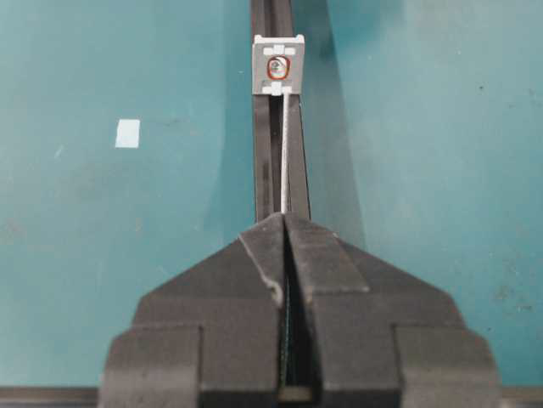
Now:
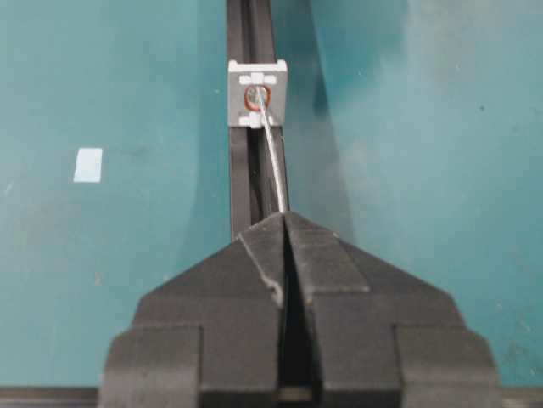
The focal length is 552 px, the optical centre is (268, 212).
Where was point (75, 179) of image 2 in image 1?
[117, 145]
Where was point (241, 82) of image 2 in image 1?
[265, 53]
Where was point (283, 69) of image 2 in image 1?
[301, 41]
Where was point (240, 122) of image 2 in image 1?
[263, 91]
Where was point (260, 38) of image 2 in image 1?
[280, 21]
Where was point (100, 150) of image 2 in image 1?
[138, 121]
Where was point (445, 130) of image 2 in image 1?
[446, 106]
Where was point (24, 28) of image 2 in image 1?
[68, 16]
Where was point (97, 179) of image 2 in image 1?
[136, 145]
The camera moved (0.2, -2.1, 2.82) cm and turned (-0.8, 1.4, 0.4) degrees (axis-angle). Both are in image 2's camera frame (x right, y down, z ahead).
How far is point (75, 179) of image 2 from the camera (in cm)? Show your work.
In image 1: (117, 145)
Lens distortion: small
Corrected for the turn = (117, 145) rotated by (0.8, -1.4, -0.4) degrees = (102, 138)
Disparity in y = 138 - 179 = -41 px
Pixels from centre = 138 - 212 = -74 px
Depth = (focal length × move down - pixels from centre × move ahead) / disparity = (552 × (-2.1) - (-74) × 2.82) / (-41) = (-1159.2 - (-208.68)) / (-41) = -950.52 / (-41) = 23.2 cm
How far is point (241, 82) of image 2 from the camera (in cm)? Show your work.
In image 1: (265, 53)
Lens distortion: small
Corrected for the turn = (265, 53) rotated by (0.8, -1.4, -0.4) degrees = (250, 45)
Disparity in y = 45 - 82 = -37 px
Pixels from centre = 45 - 212 = -167 px
Depth = (focal length × move down - pixels from centre × move ahead) / disparity = (552 × (-2.1) - (-167) × 2.82) / (-37) = (-1159.2 - (-470.94)) / (-37) = -688.26 / (-37) = 18.6 cm
